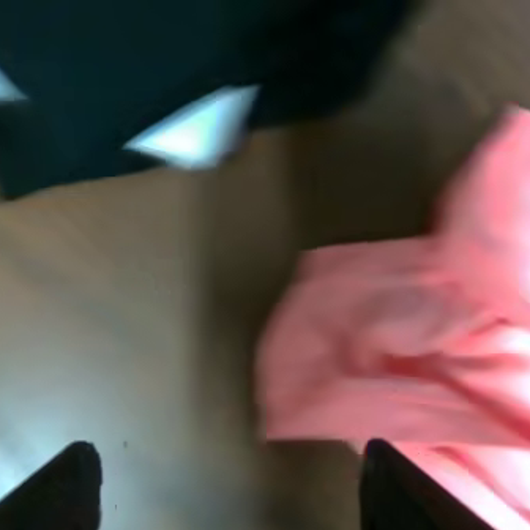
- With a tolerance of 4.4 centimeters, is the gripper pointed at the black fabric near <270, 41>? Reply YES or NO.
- NO.
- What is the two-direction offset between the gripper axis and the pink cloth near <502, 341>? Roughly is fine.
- The in-plane displacement from the gripper axis to the pink cloth near <502, 341> amounts to 5 inches right and 2 inches down.
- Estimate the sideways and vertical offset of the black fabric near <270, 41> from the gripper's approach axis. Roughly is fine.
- Go 1 inch to the right and 3 inches up.
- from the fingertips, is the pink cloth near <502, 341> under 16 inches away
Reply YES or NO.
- YES.
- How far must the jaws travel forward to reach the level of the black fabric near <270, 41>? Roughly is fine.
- Close to 5 inches.
